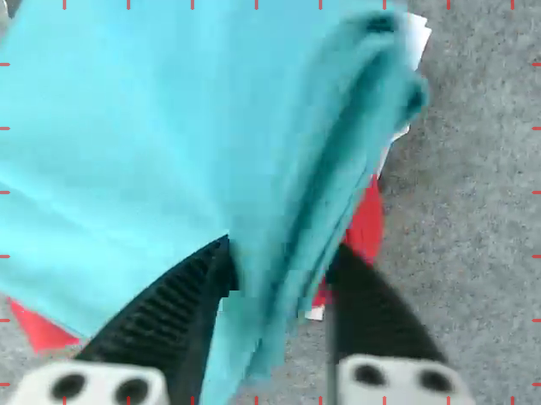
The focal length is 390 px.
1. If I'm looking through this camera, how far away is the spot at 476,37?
Close to 21.5 cm.
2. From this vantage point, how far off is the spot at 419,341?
It's roughly 8.6 cm from the lens.
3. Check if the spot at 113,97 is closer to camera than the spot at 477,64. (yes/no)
Yes
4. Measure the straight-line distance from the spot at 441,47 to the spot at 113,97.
My estimate is 17.3 cm.
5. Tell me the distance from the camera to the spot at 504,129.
22.9 cm.
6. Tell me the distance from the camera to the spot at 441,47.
Roughly 21.5 cm from the viewpoint.
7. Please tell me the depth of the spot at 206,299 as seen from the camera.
10.3 cm from the camera.
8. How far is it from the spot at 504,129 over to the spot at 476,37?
approx 5.5 cm
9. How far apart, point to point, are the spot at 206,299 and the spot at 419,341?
About 5.2 cm.
